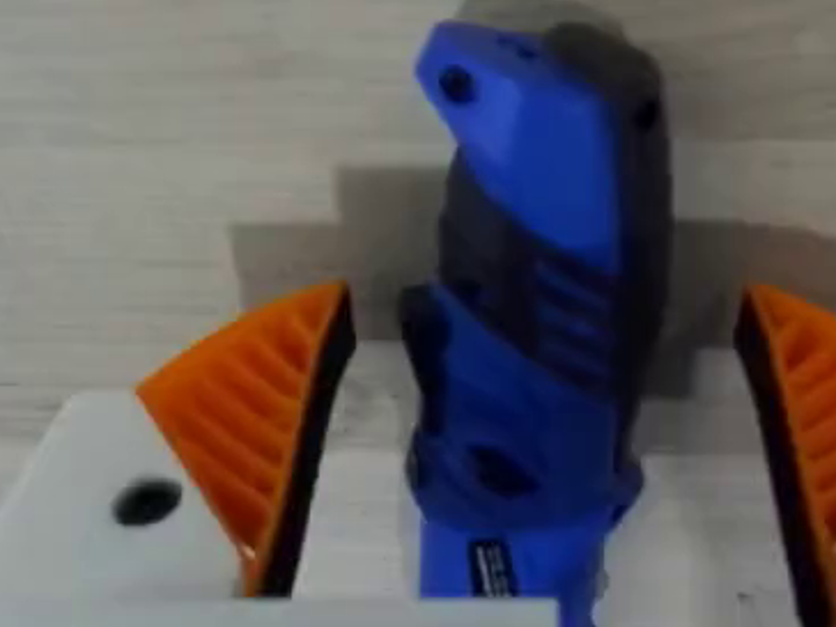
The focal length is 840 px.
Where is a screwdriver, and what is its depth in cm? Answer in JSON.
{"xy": [536, 318], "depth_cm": 16.9}
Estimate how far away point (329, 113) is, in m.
0.188
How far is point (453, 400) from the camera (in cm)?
18.5
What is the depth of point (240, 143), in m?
0.192
